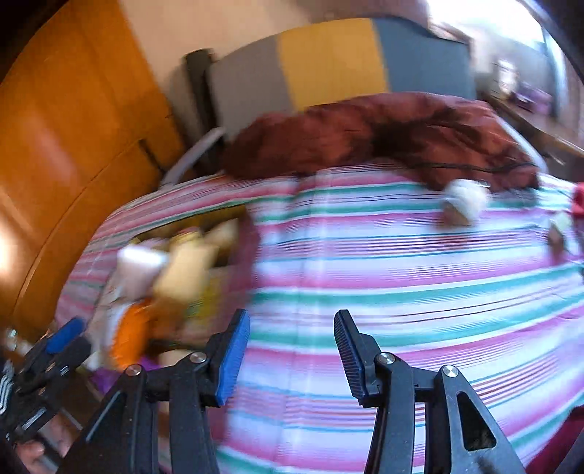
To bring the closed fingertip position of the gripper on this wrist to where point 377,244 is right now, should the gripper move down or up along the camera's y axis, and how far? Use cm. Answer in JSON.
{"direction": "up", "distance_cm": 4.9}

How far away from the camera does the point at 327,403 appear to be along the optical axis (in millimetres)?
157

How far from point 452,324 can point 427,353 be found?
39 mm

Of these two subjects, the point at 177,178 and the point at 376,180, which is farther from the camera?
the point at 177,178

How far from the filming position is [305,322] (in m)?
0.211

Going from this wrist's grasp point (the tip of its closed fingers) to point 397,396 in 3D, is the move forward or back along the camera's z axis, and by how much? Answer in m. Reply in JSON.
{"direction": "back", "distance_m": 0.077}

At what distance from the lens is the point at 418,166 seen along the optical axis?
0.293m

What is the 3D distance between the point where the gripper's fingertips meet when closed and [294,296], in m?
0.103

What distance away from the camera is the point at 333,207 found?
30.3cm

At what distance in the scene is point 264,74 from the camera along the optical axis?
0.695 meters

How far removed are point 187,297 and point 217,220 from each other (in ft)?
0.457

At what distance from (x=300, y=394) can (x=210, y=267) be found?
169 mm

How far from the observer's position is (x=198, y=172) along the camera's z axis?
4.052 ft

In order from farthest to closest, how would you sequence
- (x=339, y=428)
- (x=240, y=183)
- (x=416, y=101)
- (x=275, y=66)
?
(x=275, y=66)
(x=240, y=183)
(x=416, y=101)
(x=339, y=428)

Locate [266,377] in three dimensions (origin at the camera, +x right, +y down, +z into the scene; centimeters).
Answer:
(-2.3, 11.2, 18.3)

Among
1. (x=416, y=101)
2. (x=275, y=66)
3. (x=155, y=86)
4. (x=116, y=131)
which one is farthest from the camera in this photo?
(x=155, y=86)

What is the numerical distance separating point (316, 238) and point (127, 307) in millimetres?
255

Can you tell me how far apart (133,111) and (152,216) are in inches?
38.06

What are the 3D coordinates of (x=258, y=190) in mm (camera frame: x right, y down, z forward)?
(-58, -116, 384)

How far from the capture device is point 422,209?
261 mm

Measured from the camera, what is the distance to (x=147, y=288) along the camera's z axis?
0.756 ft

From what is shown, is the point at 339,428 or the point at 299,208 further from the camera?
the point at 299,208

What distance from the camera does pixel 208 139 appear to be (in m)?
0.859

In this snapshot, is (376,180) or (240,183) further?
(240,183)

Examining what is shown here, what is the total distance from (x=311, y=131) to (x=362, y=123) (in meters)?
0.090

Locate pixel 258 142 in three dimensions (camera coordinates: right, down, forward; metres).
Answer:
(-0.055, -0.190, 0.342)

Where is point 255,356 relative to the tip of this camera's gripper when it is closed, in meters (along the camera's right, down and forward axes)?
(-0.036, 0.061, 0.071)
